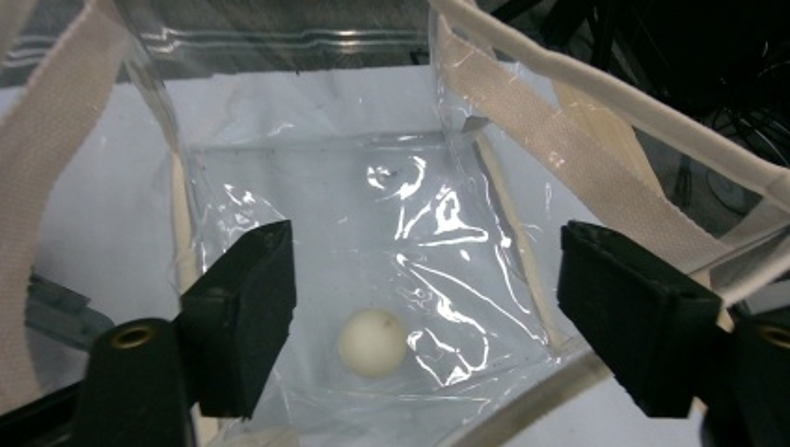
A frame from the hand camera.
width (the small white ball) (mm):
45
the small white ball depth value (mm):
271
